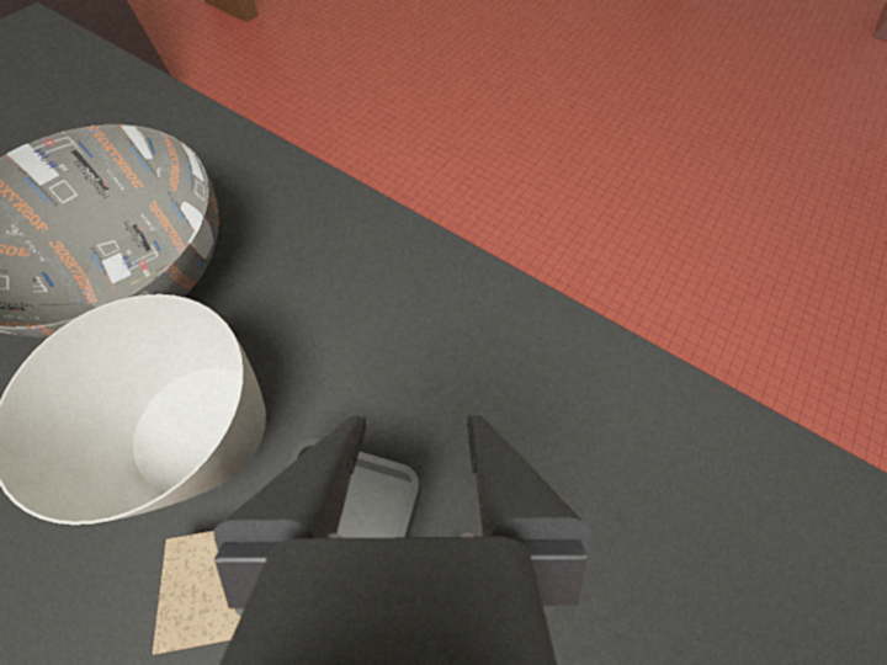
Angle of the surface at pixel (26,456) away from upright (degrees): 10
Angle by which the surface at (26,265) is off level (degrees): 51
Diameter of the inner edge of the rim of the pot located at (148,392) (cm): 17.4
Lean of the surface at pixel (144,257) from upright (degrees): 90
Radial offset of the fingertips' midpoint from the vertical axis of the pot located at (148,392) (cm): 23.4
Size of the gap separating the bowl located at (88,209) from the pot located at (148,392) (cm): 1.0
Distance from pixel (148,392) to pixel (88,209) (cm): 26.0
